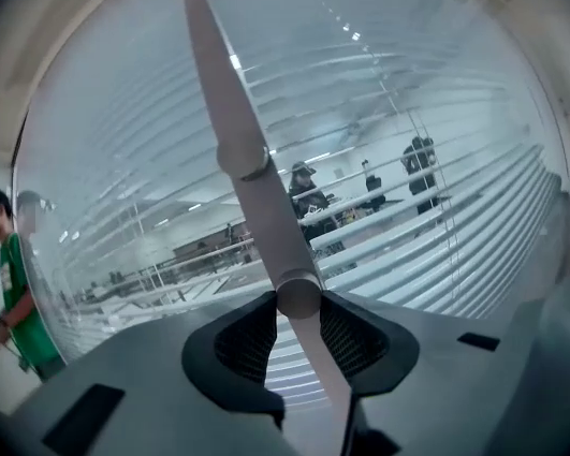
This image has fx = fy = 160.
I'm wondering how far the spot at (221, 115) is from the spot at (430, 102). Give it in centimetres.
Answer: My estimate is 24.8 cm.
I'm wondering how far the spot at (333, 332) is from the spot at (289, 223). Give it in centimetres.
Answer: My estimate is 7.3 cm.
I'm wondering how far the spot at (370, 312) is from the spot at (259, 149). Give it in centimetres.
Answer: My estimate is 10.8 cm.
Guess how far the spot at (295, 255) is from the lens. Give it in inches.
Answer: It's about 4.2 in away.
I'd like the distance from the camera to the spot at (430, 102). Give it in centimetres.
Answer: 12.5 cm.
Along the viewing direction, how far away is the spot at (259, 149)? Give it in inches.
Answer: Its depth is about 3.6 in.
